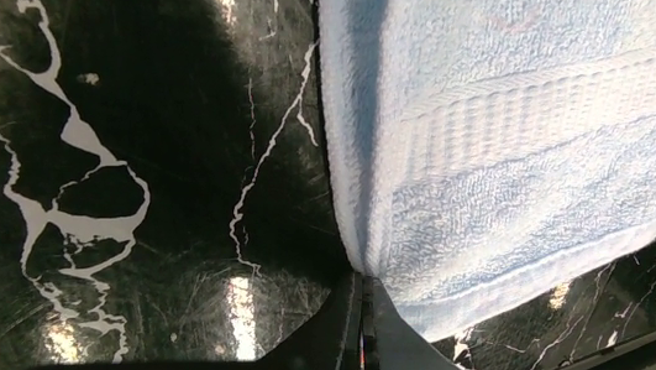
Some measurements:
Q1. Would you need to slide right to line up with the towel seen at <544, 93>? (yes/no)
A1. Yes

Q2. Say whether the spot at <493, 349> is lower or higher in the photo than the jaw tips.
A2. Lower

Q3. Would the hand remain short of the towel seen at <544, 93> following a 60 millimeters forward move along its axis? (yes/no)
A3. No

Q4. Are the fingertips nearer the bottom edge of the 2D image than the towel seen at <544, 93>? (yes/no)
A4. Yes

